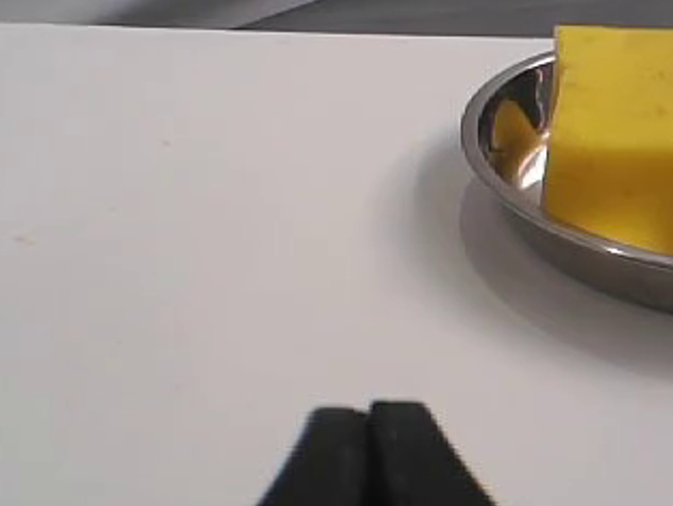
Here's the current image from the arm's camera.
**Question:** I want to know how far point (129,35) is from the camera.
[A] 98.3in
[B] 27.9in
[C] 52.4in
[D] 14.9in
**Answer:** [B] 27.9in

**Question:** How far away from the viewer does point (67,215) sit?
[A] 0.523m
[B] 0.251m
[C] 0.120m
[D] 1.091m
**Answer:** [A] 0.523m

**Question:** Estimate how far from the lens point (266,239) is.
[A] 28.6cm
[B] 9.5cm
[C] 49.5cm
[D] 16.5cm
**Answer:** [C] 49.5cm

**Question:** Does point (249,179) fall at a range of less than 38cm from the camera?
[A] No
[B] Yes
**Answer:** [A] No

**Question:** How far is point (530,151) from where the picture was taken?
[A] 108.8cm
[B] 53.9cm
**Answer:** [B] 53.9cm

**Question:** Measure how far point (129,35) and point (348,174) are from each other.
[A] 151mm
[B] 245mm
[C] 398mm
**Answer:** [B] 245mm

